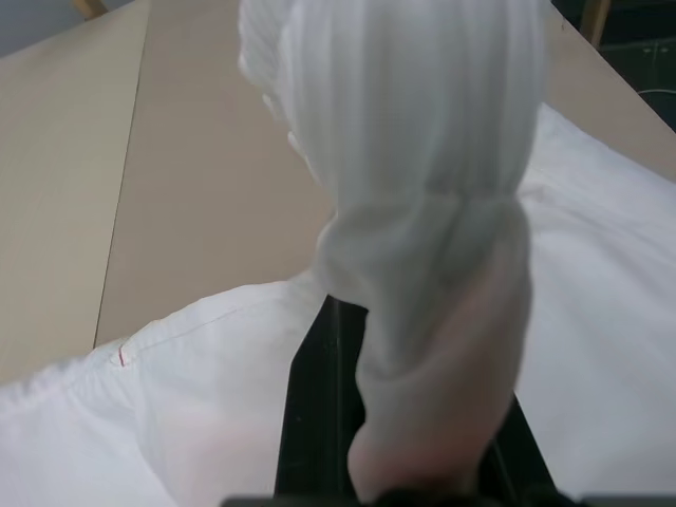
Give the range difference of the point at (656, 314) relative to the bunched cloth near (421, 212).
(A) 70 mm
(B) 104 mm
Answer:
(B) 104 mm
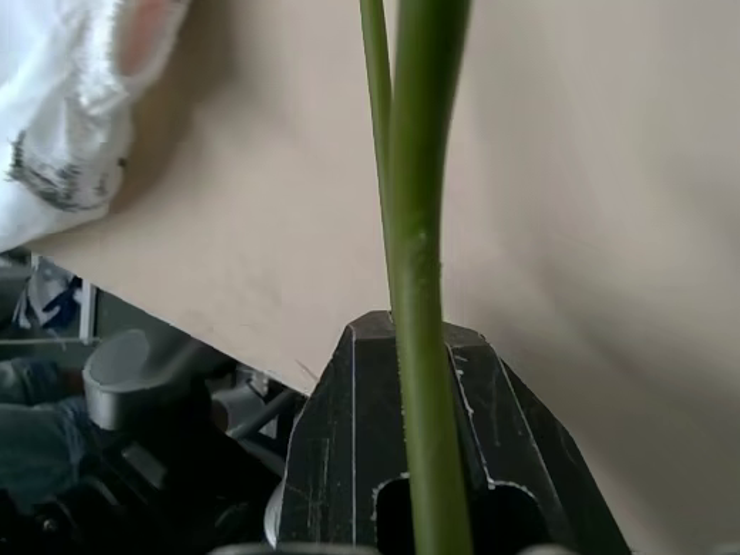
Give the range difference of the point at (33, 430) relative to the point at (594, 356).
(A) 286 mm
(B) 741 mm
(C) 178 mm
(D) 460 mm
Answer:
(B) 741 mm
